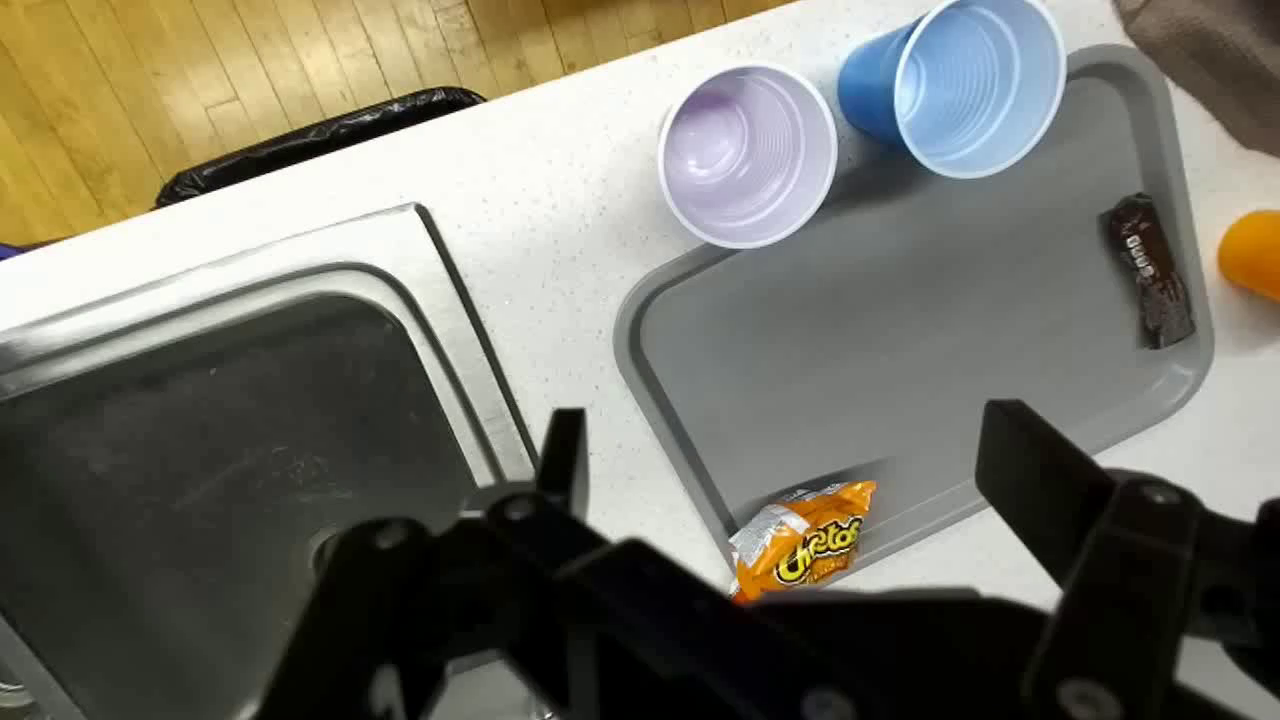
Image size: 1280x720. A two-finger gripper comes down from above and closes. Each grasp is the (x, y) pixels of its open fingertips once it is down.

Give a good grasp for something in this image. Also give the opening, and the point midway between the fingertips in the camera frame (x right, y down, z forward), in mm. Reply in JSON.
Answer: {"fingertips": [[1114, 293], [1179, 257]], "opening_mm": 52, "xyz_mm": [371, -63, 542]}

